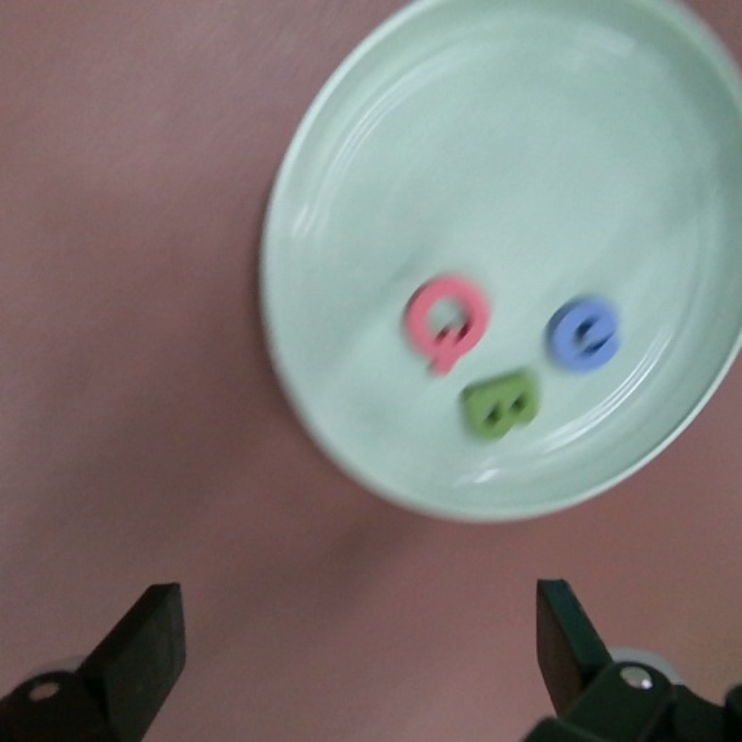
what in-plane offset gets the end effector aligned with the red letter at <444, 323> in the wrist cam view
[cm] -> right by 3.0, then up by 7.0
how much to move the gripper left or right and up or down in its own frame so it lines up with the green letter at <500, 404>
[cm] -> right by 5.4, then up by 3.7
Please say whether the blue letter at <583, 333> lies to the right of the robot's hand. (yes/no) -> Yes
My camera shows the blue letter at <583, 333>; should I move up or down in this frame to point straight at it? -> up
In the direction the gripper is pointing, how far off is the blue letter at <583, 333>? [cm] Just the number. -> 9.4
